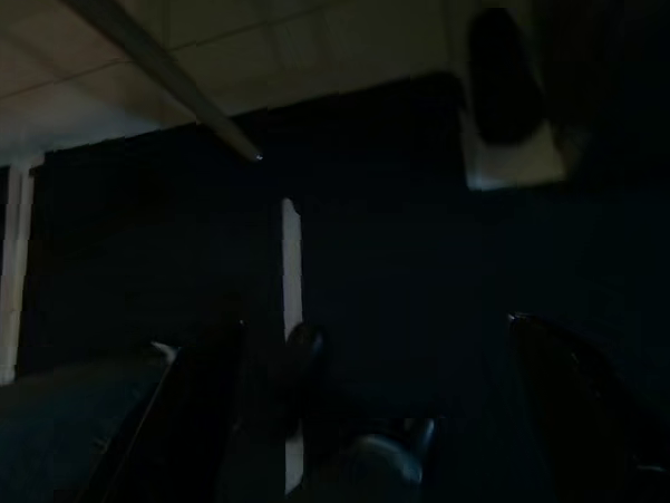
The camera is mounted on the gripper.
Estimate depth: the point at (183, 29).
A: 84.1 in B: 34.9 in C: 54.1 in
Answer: B
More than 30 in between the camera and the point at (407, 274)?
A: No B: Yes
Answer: A
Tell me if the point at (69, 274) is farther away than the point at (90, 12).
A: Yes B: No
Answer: A
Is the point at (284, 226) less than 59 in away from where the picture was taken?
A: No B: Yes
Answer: B
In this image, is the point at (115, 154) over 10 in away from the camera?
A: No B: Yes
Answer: B
